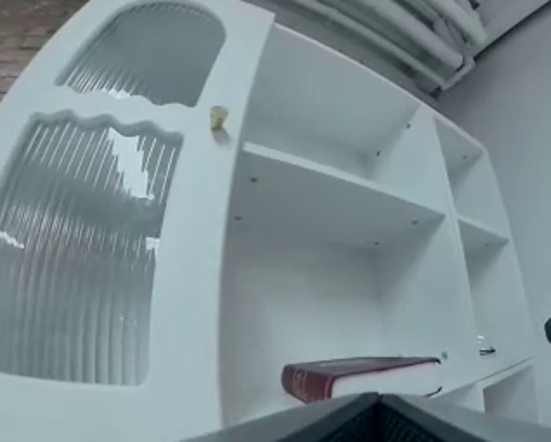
Determine whether the book at x=361, y=378 or the spot at x=252, y=439 is closer to the camera. -> spot at x=252, y=439
Determine whether the spot at x=409, y=382 or the spot at x=536, y=366 is closer to the camera. -> spot at x=409, y=382
Determine whether the spot at x=472, y=141 or the spot at x=465, y=380 is closer to the camera. -> spot at x=465, y=380
Determine whether the spot at x=311, y=193 or the spot at x=298, y=312 is closer to the camera. -> spot at x=311, y=193
The book at x=361, y=378 and the spot at x=252, y=439: distance in cm? Leave out the unit. -> 20.6
Now find how far the spot at x=536, y=366 is from the spot at x=298, y=312. I need it in cm. Leave out the unit. -> 60.4
